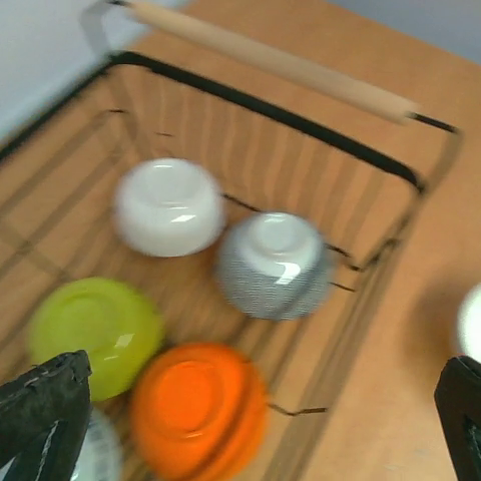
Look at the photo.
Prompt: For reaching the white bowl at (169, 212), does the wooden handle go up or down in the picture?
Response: down

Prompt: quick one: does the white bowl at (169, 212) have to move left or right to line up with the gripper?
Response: right

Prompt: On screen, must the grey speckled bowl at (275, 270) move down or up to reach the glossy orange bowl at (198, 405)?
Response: down

